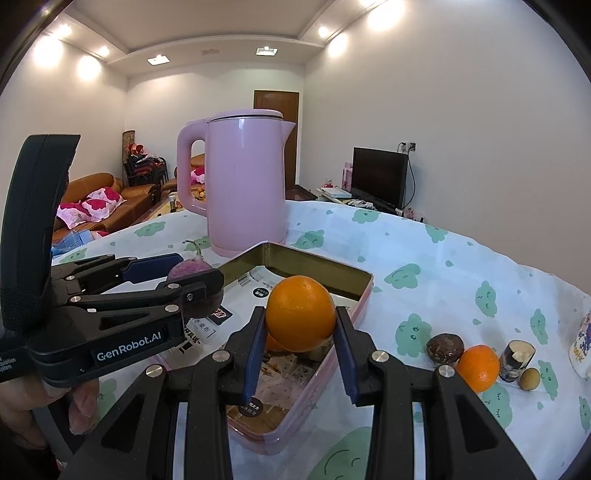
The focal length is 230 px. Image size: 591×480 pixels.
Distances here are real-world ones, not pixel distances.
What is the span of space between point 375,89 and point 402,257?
226.1 centimetres

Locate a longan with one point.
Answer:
[529, 378]

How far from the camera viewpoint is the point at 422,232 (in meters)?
0.345

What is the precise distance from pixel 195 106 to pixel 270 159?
14.156 feet

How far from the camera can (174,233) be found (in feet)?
1.311

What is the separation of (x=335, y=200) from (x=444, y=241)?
185.5 cm

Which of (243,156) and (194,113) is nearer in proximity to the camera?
(243,156)

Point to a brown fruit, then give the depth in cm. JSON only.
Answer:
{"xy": [445, 349], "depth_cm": 16.7}

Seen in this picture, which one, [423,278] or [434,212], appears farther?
[434,212]

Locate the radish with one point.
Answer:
[190, 271]

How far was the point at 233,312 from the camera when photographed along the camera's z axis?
0.771 ft

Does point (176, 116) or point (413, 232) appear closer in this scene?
point (413, 232)

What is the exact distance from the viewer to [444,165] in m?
1.238

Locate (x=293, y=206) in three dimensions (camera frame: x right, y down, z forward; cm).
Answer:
(-1.0, -10.0, 46.2)

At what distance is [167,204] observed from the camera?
6.032 ft

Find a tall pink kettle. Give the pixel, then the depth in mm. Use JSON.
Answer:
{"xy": [245, 188], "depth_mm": 317}

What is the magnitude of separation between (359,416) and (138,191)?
3.538m

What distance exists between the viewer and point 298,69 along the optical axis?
3375 millimetres

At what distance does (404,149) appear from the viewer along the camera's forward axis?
1568 millimetres

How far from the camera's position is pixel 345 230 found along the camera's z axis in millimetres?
394

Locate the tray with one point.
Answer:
(354, 314)

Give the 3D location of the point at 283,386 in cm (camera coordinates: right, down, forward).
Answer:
(-1.2, 10.6, 16.1)

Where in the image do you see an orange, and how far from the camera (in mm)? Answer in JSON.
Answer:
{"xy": [300, 317], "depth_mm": 99}
